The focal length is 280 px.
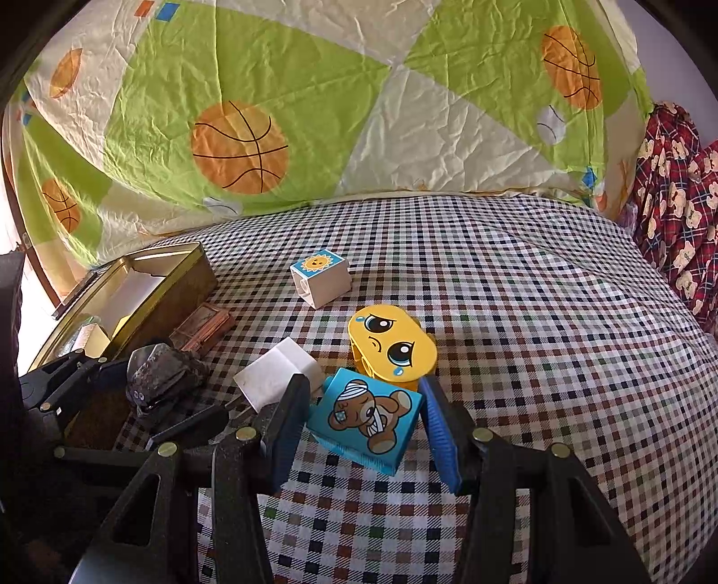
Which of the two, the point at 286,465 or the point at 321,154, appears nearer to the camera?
the point at 286,465

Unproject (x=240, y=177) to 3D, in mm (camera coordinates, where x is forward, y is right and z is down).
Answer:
(352, -183, -198)

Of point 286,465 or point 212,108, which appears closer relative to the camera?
point 286,465

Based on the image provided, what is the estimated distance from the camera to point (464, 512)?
0.324 ft

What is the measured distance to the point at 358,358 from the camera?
16.9 centimetres

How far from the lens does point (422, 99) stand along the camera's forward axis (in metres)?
0.289

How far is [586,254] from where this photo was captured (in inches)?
9.84

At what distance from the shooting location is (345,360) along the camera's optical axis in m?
0.184

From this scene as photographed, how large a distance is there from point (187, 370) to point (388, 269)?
0.192 metres

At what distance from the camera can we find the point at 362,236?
1.042 feet

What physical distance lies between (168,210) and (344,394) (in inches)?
19.79

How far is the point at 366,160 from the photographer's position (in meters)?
0.350

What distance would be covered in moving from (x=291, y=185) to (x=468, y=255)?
271 mm

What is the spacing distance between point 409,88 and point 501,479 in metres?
0.408

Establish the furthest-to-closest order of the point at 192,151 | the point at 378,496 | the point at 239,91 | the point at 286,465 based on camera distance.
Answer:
the point at 192,151, the point at 239,91, the point at 378,496, the point at 286,465

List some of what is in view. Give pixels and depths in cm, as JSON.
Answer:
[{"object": "yellow sad-face block", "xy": [391, 346], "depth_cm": 14.8}, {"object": "blue bear block", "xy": [373, 427], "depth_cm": 9.7}]

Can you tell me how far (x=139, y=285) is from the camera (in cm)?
29.4

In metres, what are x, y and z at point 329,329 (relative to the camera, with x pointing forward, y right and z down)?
(0.208, -0.025, 0.015)
